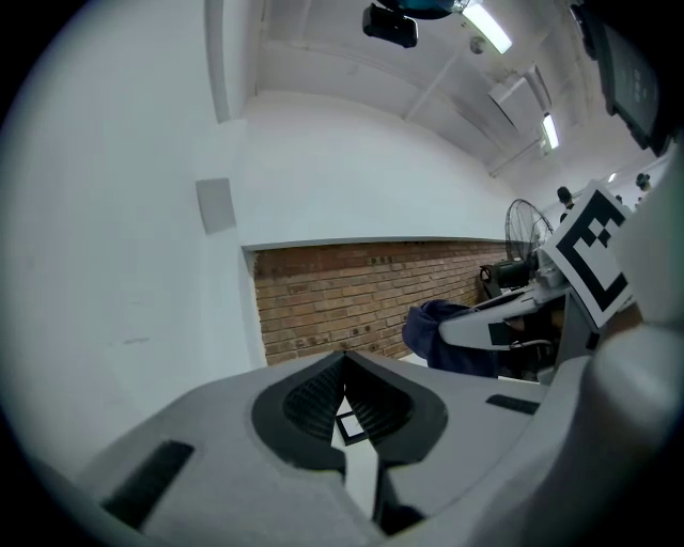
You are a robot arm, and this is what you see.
Measure how far pixel (361, 362) and pixel (416, 348) are from each other.
A) 2 cm
B) 12 cm
C) 3 cm
D) 6 cm
B
Estimate how far from the lens pixel (361, 362) is.
A) 18 cm
B) 6 cm
C) 9 cm
D) 12 cm
C
Pixel (395, 142) to pixel (457, 178), how far?
A) 141 cm
B) 89 cm
C) 224 cm
B
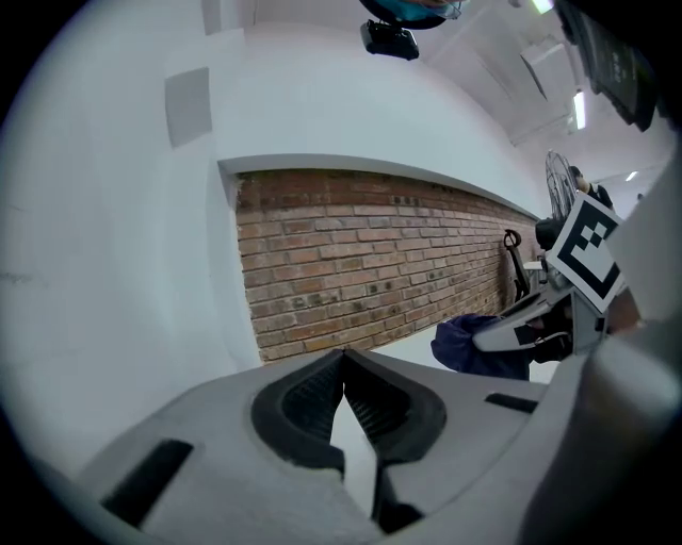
Measure how far pixel (312, 170) and pixel (328, 319) are from each other.
A) 138 cm
B) 64 cm
B
Estimate how far from the lens pixel (237, 312) is.
A) 21 cm
B) 46 cm
C) 31 cm
B
Pixel (238, 309) to pixel (352, 178), how far?
A) 71 cm
B) 139 cm
A
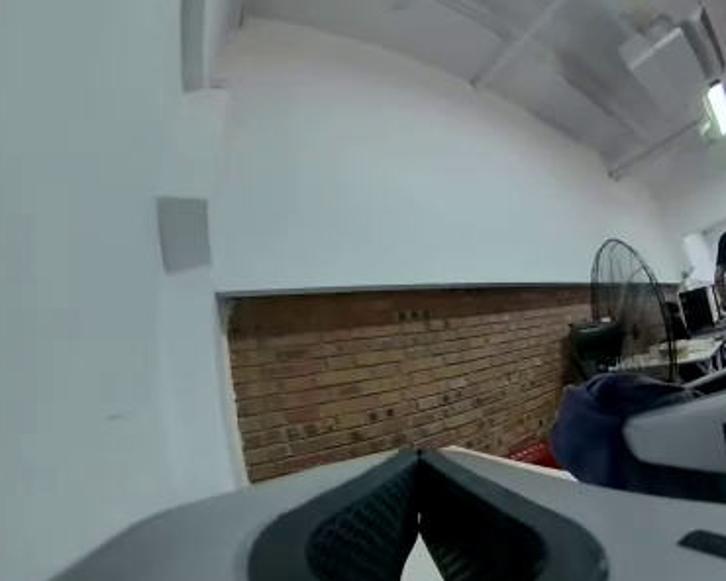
Measure how far pixel (593, 175) and pixel (442, 265) are from each other.
A) 252 cm
B) 78 cm
C) 140 cm
D) 43 cm
A
Estimate how far from the lens pixel (554, 71) is.
A) 87 cm
B) 186 cm
B
Pixel (360, 424) to pixel (226, 377), how far?
A) 54 cm
B) 92 cm
C) 159 cm
A
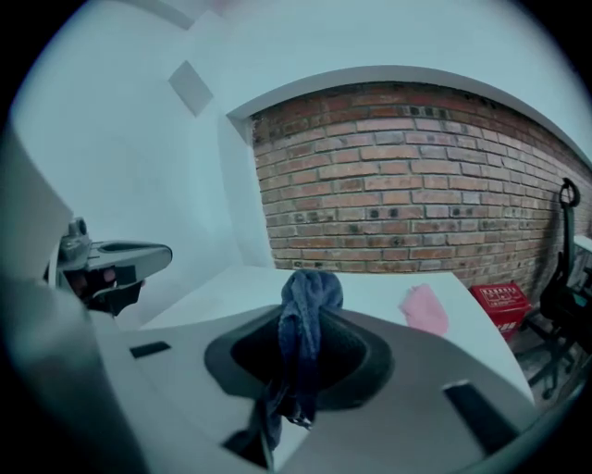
Measure how far pixel (355, 233) and pixel (289, 333) are from each other.
A) 13 cm
B) 33 cm
C) 54 cm
D) 20 cm
C
Estimate how far from the lens pixel (289, 333) is.
A) 12 cm
B) 18 cm
C) 9 cm
C
Pixel (414, 210) to pixel (289, 107), how far?
A) 23 cm
B) 40 cm
C) 69 cm
D) 14 cm
C
